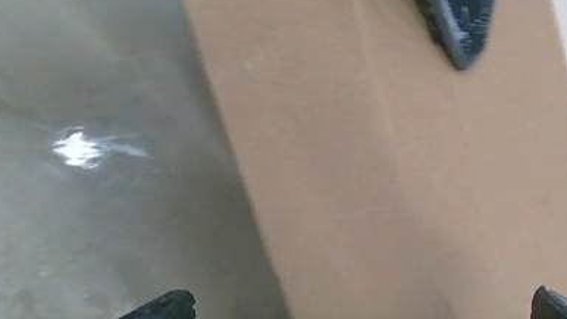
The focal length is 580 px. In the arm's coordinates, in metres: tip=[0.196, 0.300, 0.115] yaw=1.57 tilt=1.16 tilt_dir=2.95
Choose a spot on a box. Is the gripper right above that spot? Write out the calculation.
Box: at (423, 191)
Where the gripper would land: (360, 303)
Error right in the image: about 0.017 m
Error up in the image: about 0.031 m
Image right, in the arm's axes = (cos(yaw), sin(yaw)) = (cos(1.57), sin(1.57)) = (0.001, 1.000)
Image up, in the arm's axes = (-sin(yaw), cos(yaw)) = (-1.000, 0.001)
Move = error right * image right + error up * image up = 0.017 * (0.001, 1.000) + 0.031 * (-1.000, 0.001) = (-0.031, 0.017) m
Goal = tip + move = (0.196, 0.300) + (-0.031, 0.017) = (0.165, 0.317) m
Length of the move = sqrt((-0.031)^2 + 0.017^2) = 0.035 m
Lined up (within 0.02 m)? 0.035 >= 0.02, so no
